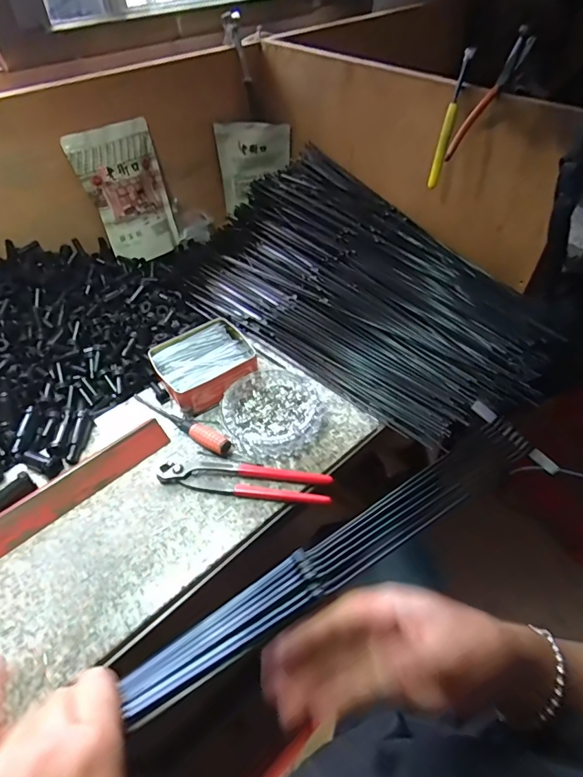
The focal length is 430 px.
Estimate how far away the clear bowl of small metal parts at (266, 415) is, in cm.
54.9
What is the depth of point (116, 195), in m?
0.729
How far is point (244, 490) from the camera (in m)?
0.488
